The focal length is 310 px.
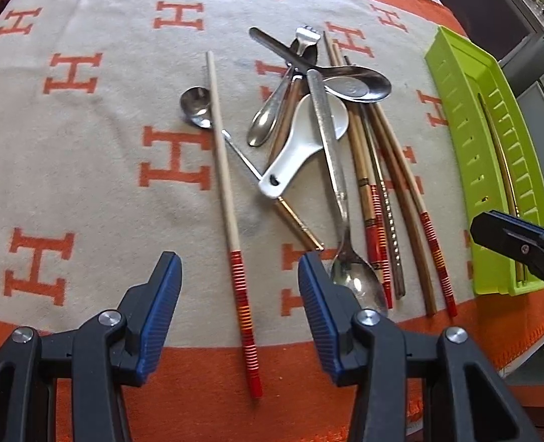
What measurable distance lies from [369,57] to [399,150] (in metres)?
0.113

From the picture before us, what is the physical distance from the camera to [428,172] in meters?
0.249

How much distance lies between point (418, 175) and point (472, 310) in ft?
0.434

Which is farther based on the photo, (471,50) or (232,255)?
(471,50)

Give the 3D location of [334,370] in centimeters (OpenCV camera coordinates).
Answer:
(1.8, 4.1, 7.6)

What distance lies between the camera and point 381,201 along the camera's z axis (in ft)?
0.730

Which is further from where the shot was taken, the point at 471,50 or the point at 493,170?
the point at 471,50

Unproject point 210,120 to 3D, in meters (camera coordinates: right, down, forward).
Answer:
(-0.042, -0.068, 0.200)

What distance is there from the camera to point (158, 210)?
0.586ft

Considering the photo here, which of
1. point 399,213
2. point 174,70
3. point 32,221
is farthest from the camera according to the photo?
point 399,213

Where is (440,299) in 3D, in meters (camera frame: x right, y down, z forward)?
(0.136, 0.067, 0.216)

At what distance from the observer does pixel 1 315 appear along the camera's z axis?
130mm

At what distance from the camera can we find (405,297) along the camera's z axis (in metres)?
0.209

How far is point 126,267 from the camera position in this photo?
164 mm

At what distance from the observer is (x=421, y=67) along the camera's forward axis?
0.984 feet

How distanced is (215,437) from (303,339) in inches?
3.25

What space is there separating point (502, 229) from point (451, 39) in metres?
0.281

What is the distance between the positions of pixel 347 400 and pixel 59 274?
196 mm

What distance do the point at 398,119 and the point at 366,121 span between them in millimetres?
44

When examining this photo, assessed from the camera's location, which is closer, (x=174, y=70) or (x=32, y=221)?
(x=32, y=221)

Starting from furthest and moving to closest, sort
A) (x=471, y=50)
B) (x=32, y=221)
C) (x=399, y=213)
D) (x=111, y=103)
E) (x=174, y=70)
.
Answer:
1. (x=471, y=50)
2. (x=399, y=213)
3. (x=174, y=70)
4. (x=111, y=103)
5. (x=32, y=221)

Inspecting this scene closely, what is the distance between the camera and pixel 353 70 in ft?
0.775

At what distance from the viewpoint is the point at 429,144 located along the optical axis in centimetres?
26.1
